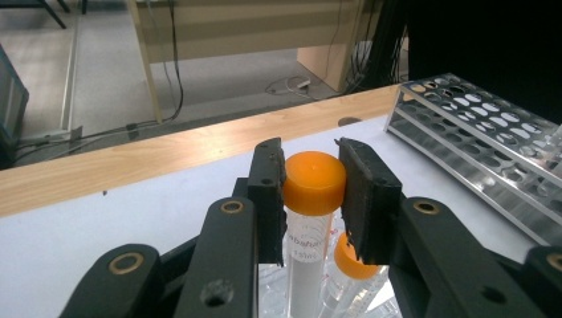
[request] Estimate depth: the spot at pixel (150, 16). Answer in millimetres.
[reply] around 1217 millimetres
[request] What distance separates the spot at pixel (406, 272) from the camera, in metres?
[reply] around 0.075 metres
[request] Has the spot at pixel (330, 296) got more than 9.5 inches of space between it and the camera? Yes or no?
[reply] no
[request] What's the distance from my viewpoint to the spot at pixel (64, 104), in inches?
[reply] around 64.3 inches
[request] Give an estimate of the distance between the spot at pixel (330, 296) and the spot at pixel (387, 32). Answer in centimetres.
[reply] around 146.0 centimetres
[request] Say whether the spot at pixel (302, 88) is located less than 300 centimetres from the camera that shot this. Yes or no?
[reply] yes
